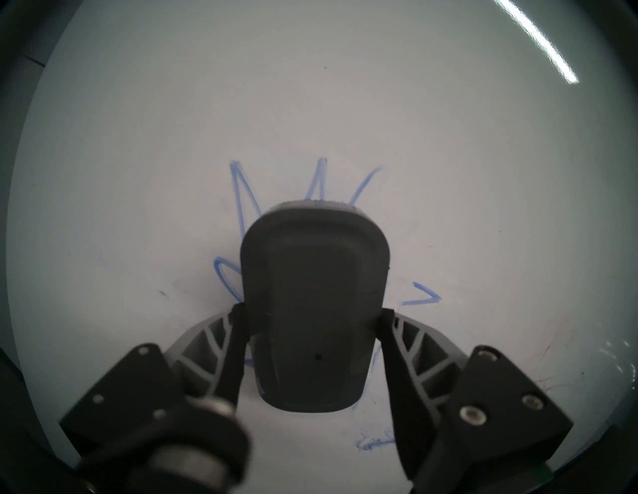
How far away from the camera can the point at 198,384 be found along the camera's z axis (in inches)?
2.65

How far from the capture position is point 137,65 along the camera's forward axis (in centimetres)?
10.7

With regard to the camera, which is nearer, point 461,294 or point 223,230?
point 223,230

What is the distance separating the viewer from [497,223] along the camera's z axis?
146 mm

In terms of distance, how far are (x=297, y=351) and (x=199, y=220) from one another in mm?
91

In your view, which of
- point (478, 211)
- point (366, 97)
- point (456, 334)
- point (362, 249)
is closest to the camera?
point (362, 249)

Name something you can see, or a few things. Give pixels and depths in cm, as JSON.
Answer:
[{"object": "dark grey eraser", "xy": [314, 262], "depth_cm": 9.6}]

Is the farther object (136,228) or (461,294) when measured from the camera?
(461,294)

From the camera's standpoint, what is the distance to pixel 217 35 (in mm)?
106

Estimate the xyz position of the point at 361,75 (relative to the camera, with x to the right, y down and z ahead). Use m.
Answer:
(0.023, -0.088, 0.117)

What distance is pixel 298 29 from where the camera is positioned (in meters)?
0.108

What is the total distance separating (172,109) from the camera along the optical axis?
0.117 metres

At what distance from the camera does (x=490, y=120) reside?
0.411 feet

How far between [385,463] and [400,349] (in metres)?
0.260

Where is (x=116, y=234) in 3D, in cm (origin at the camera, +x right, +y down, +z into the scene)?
(-12.6, -0.7, 13.7)

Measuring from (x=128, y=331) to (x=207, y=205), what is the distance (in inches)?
4.72

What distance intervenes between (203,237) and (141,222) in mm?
40

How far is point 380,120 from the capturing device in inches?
4.91
